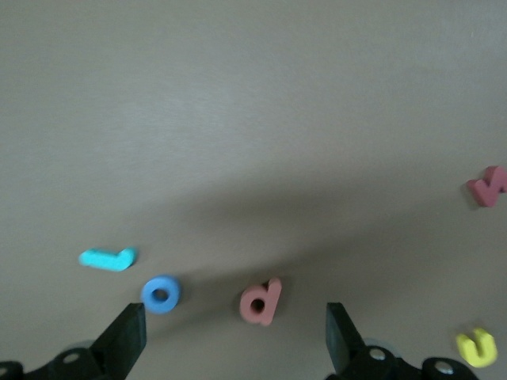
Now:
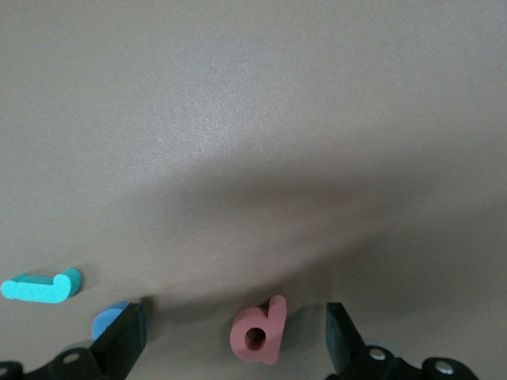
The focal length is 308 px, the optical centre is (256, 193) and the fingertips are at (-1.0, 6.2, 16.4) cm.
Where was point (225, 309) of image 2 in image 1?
[237, 284]
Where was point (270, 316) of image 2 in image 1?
[269, 291]
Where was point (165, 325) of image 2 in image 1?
[193, 293]
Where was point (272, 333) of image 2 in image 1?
[269, 303]
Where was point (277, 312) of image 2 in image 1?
[274, 288]
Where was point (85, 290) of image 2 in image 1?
[140, 263]
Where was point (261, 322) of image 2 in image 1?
[263, 295]
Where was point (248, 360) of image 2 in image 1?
[251, 322]
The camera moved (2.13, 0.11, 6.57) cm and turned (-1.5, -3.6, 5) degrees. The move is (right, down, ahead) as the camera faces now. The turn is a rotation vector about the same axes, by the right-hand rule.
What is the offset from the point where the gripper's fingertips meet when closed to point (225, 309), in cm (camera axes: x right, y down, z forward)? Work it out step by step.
Same point in image 1: (237, 284)
Lens distortion: small
Corrected for the turn = (237, 284) rotated by (1.5, 3.6, -5) degrees = (264, 276)
Disparity in x = 264 − 225 = 39 px
Pixels from centre = 264 − 256 = 8 px
Depth = (focal length × move right − pixels from centre × move ahead) ÷ disparity = (308 × 2.13 − 8 × 6.57) ÷ 39 = (656.04 − 52.56) ÷ 39 = 603.48 ÷ 39 = 15.5 cm
Right of the camera = (x − centre x) × depth ÷ focal length = (225 − 256) × 15.5 ÷ 308 = -1.6 cm
Down from the camera = (y − centre y) × depth ÷ focal length = (309 − 193) × 15.5 ÷ 308 = 5.8 cm
Offset = (right, down, depth) − fingertips = (-1.6, 5.8, 15.5) − (-1.0, 6.2, 16.4) = (-0.6, -0.4, -0.9) cm
Would closing now pinch that exact spot? yes
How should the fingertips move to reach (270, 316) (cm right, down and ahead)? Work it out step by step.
Same point in image 1: (269, 291)
Lens distortion: small
Corrected for the turn = (269, 291) rotated by (1.5, 3.6, -5) degrees = (296, 280)
Disparity in y = 280 − 316 = -36 px
Pixels from centre = 280 − 193 = 87 px
Depth = (focal length × move down − pixels from centre × move ahead) ÷ disparity = (308 × 0.11 − 87 × 6.57) ÷ (-36) = (33.88 − 571.59) ÷ (-36) = -537.71 ÷ (-36) = 14.9 cm
Right of the camera = (x − centre x) × depth ÷ focal length = (270 − 256) × 14.9 ÷ 308 = 0.7 cm
Down from the camera = (y − centre y) × depth ÷ focal length = (316 − 193) × 14.9 ÷ 308 = 6.0 cm
Offset = (right, down, depth) − fingertips = (0.7, 6.0, 14.9) − (-1.0, 6.2, 16.4) = (1.7, -0.2, -1.5) cm
Would closing now pinch that exact spot? yes
